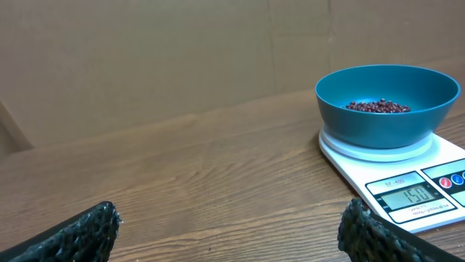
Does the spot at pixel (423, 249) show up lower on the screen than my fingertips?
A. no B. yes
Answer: B
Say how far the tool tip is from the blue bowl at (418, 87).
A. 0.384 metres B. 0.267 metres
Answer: A
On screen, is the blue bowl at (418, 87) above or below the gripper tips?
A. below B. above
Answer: B
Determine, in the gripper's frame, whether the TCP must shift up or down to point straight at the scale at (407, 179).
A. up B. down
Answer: B
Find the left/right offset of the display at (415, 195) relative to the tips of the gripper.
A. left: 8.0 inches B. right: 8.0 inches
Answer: B
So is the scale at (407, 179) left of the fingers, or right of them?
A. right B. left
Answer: A
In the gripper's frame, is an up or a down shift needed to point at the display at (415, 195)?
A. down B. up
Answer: A
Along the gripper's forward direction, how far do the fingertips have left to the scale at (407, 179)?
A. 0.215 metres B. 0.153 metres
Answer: B
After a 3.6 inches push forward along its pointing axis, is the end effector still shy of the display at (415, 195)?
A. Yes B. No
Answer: A
